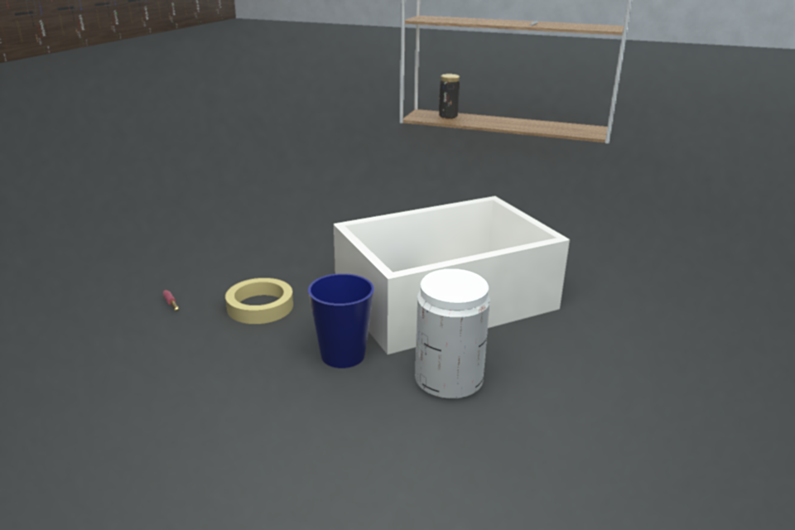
<question>Is it point (534, 297) or the cup at (341, 320) that's closer to the camera?</question>
<answer>The cup at (341, 320)</answer>
<question>Which is the more faraway one, point (743, 472) or point (391, 226)?</question>
<answer>Point (391, 226)</answer>
<question>Find out if the jar at (451, 333) is farther than 72 inches from the camera
Reply YES or NO.</question>
<answer>NO</answer>
<question>Compare the depth of point (536, 308) and point (320, 200). Which is farther?</question>
<answer>Point (320, 200)</answer>
<question>Which sits further from the lens, point (359, 233) or point (166, 36)?</question>
<answer>Point (166, 36)</answer>
<question>Using depth, how far is the cup at (341, 320) from the jar at (451, 333)?</question>
<answer>5.9 inches</answer>
<question>Roughly how far is point (536, 308) from point (743, 472) in the actual scene?</question>
<answer>14.6 inches</answer>
